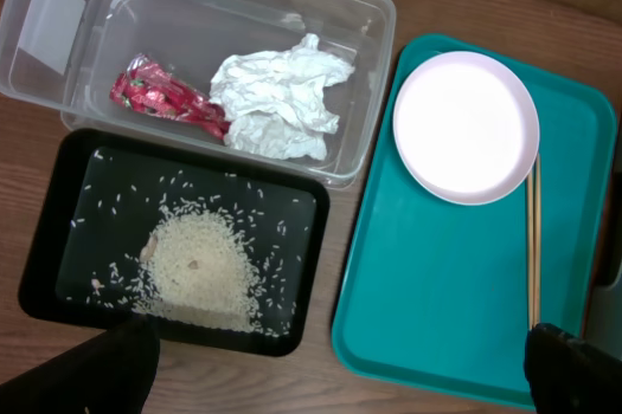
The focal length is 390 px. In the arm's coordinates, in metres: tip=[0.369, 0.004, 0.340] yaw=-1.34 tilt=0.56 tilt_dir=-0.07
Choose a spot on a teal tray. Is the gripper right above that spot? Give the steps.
Teal tray: pixel (430, 327)
Where the gripper would land: (285, 255)
Offset right in the image ≈ 0.173 m
Offset up in the image ≈ -0.086 m
Image right, in the arm's axes = (cos(yaw), sin(yaw)) = (cos(-1.34), sin(-1.34)) = (0.229, -0.973)
Image up, in the arm's axes = (-sin(yaw), cos(yaw)) = (0.973, 0.229)
Move = offset right × image right + offset up × image up = 0.173 × (0.229, -0.973) + (-0.086) × (0.973, 0.229) = (-0.044, -0.188) m
New position = tip + move = (0.369, 0.004) + (-0.044, -0.188) = (0.325, -0.184) m
Length of the move = √((-0.044)² + (-0.188)²) = 0.193 m
Lined up (within 0.02 m)? 0.193 ≥ 0.02, so no
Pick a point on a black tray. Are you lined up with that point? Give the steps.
Black tray: pixel (77, 246)
Where the gripper would land: (285, 255)
Offset right in the image ≈ -0.216 m
Offset up in the image ≈ 0.010 m
Image right, in the arm's axes = (cos(yaw), sin(yaw)) = (cos(-1.34), sin(-1.34)) = (0.229, -0.973)
Image up, in the arm's axes = (-sin(yaw), cos(yaw)) = (0.973, 0.229)
Move = offset right × image right + offset up × image up = -0.216 × (0.229, -0.973) + 0.010 × (0.973, 0.229) = (-0.040, 0.212) m
New position = tip + move = (0.369, 0.004) + (-0.040, 0.212) = (0.329, 0.216) m
Length of the move = √((-0.040)² + 0.212²) = 0.216 m
Lined up (within 0.02 m)? 0.216 ≥ 0.02, so no
